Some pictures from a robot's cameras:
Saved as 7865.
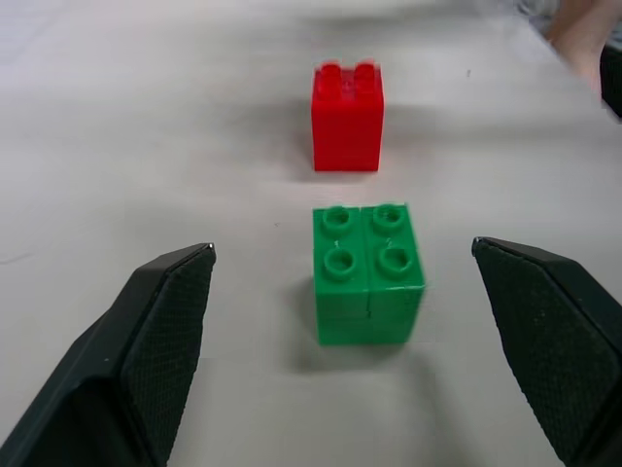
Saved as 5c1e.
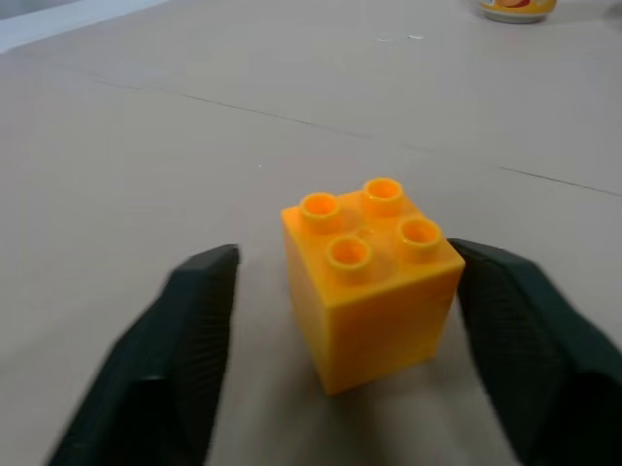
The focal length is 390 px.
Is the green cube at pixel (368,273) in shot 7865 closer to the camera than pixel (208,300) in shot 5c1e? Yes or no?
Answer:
no
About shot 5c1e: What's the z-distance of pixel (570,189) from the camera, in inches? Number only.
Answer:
6.3
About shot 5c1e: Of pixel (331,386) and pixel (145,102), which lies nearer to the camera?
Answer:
pixel (331,386)
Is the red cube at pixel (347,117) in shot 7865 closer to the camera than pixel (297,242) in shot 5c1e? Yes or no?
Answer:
no
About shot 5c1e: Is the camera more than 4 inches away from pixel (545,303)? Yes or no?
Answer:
no
